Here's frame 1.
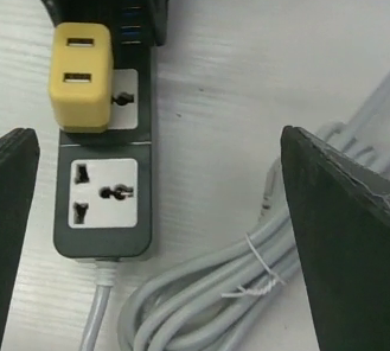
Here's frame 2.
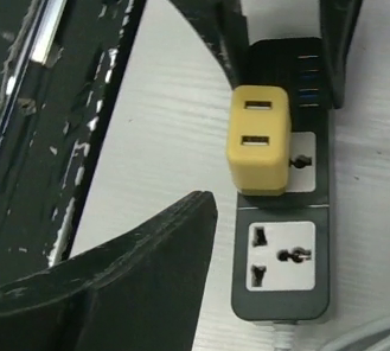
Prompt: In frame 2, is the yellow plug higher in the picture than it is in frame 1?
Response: no

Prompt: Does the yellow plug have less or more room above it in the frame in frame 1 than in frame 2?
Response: less

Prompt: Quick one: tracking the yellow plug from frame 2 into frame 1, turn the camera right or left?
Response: left

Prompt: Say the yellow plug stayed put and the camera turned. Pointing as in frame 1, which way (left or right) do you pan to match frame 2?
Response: left

